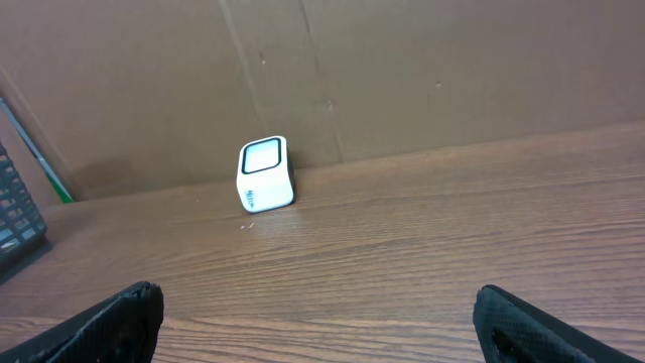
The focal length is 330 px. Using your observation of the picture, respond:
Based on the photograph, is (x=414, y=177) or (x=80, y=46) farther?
(x=80, y=46)

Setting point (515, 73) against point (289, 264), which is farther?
point (515, 73)

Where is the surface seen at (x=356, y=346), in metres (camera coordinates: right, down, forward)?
(0.032, 0.147, 0.288)

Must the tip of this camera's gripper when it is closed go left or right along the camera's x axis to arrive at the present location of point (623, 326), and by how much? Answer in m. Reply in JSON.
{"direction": "right", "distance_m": 0.229}

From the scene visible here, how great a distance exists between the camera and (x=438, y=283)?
1.063ft

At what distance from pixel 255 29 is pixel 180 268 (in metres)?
0.416

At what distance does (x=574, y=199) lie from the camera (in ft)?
1.250

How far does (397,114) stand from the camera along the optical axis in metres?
0.583

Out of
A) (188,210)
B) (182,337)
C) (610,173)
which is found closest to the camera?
(182,337)

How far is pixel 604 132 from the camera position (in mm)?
497

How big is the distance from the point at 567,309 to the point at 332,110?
1.494 feet

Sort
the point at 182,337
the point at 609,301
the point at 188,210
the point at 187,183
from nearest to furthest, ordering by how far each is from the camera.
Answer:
1. the point at 609,301
2. the point at 182,337
3. the point at 188,210
4. the point at 187,183

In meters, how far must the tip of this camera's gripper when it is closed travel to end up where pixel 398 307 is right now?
0.247

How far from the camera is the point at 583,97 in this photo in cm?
49.8

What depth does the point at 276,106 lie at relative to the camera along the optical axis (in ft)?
2.087

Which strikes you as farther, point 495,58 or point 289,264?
point 495,58

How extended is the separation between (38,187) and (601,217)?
1277 mm

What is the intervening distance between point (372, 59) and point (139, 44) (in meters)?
0.465

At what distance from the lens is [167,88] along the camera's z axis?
68.1 centimetres

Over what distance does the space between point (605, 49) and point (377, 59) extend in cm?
32.3

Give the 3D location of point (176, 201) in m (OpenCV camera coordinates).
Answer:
(-0.309, 0.046, 0.707)

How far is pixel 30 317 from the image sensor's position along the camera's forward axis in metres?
0.459

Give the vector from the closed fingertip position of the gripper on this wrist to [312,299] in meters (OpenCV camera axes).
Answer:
(-0.007, 0.094, 0.255)

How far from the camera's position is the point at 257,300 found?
370 millimetres

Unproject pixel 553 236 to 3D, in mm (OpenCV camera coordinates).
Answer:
(245, 59, 339)

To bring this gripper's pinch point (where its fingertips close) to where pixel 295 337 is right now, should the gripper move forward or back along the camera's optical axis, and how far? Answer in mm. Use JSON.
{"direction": "forward", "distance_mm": 218}

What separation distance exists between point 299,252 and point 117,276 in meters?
0.294
